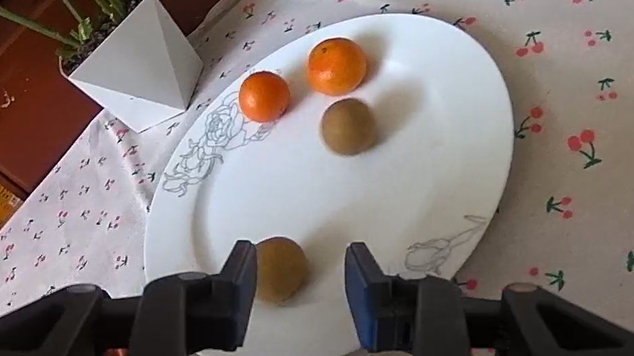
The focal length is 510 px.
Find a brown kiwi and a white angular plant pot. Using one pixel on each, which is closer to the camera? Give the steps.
Brown kiwi: pixel (348, 126), depth ≈ 23.6 cm
White angular plant pot: pixel (140, 65), depth ≈ 34.9 cm
Comparison: 23.6 < 34.9
Closer to the camera: brown kiwi
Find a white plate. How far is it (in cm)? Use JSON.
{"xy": [446, 167], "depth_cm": 20.6}
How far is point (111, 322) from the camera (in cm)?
8.4
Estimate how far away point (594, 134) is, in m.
0.181
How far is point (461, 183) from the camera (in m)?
0.194
